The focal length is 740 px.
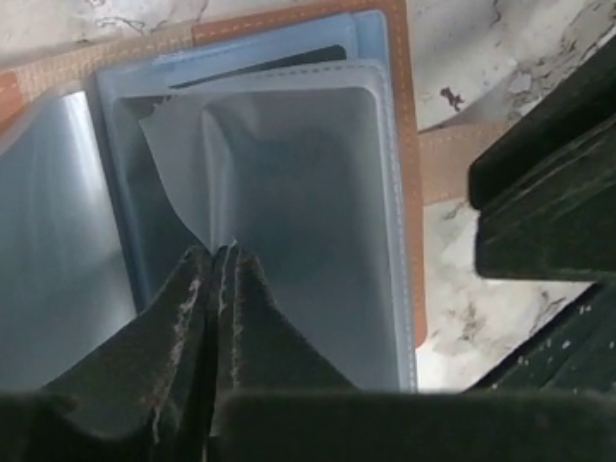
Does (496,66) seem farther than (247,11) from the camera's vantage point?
Yes

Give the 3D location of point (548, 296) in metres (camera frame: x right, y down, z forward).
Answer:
(0.079, 0.021, 0.256)

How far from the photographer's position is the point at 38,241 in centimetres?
14.7

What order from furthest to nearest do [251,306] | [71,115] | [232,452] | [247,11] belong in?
[247,11], [71,115], [251,306], [232,452]

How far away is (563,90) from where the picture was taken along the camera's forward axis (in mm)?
139

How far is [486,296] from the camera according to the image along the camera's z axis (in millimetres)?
240

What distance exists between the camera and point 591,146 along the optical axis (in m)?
0.128

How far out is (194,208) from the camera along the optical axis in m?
0.147

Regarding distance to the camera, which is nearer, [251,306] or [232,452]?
[232,452]

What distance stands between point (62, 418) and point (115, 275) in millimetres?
122

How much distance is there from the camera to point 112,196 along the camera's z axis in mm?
152

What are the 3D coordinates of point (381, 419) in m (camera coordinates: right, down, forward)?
(0.003, 0.008, 0.034)

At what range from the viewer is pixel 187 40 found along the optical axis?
0.164m

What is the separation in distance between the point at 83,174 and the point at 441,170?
107 mm

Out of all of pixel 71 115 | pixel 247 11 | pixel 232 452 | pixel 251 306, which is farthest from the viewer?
pixel 247 11

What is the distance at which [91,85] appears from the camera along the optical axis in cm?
15.1

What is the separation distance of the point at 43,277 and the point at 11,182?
0.80 inches

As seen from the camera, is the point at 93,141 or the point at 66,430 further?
the point at 93,141

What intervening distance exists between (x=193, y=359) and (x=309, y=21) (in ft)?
0.353

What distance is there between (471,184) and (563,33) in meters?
0.097

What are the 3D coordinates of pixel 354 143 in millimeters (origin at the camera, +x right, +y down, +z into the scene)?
(8, -17, 140)

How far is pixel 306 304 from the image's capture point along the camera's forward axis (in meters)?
0.153
